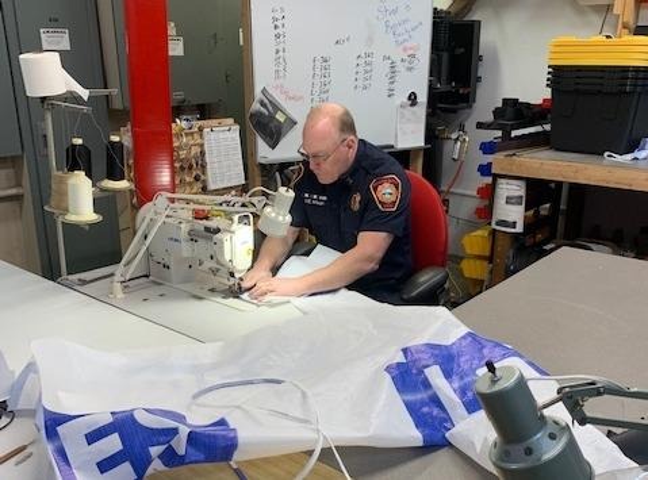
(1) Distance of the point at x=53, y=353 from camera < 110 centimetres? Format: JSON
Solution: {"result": false}
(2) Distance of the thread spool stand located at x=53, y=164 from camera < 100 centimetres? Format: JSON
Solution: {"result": false}
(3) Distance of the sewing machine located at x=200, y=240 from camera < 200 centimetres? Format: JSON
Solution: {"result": false}
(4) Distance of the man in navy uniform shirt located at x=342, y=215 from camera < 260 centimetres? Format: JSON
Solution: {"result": false}
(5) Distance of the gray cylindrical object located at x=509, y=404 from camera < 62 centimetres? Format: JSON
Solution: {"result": false}
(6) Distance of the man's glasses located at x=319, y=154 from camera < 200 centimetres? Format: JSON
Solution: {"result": false}
